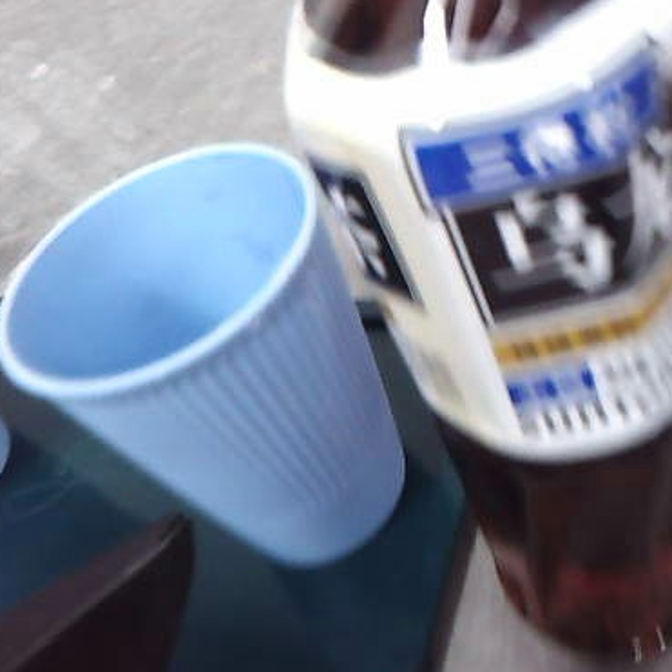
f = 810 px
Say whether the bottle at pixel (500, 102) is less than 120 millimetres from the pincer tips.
yes

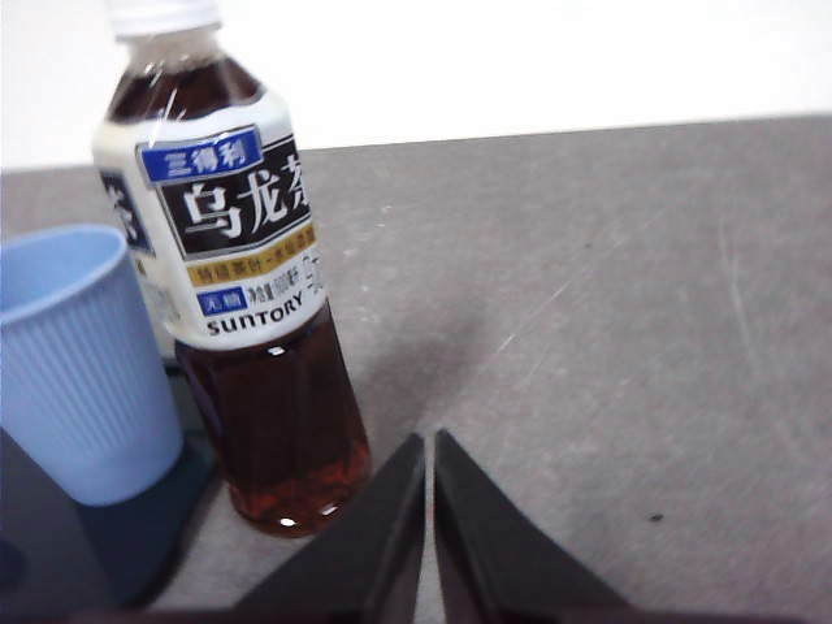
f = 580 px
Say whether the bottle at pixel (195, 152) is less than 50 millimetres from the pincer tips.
no

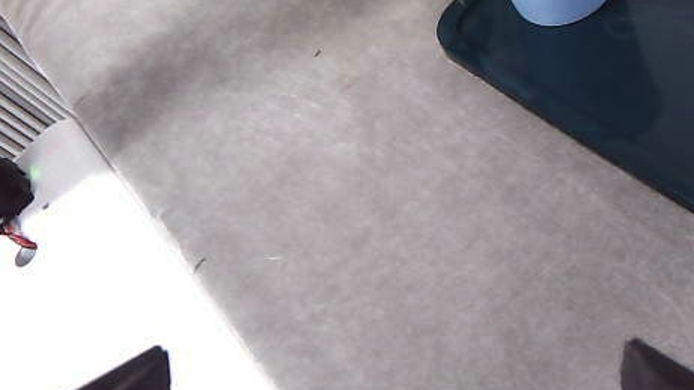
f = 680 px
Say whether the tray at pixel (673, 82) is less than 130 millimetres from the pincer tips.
no

